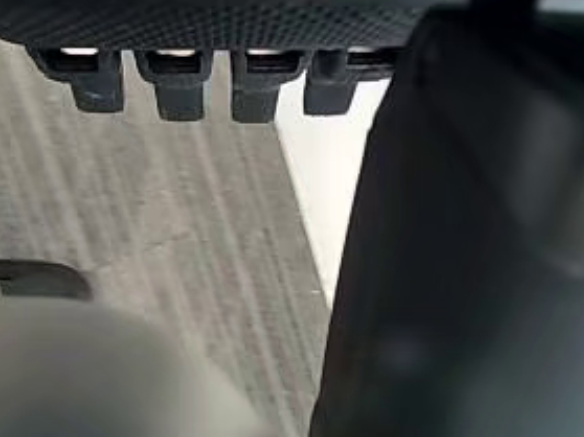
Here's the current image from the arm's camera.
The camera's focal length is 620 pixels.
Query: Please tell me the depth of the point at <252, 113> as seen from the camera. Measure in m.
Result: 0.130 metres
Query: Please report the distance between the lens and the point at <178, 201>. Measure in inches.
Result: 27.2 inches
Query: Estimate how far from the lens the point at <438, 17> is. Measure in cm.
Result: 5.4 centimetres
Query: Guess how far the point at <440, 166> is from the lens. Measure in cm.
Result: 5.3 centimetres
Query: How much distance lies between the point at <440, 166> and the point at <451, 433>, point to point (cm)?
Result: 2.2 centimetres
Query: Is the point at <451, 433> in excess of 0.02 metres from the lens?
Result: yes
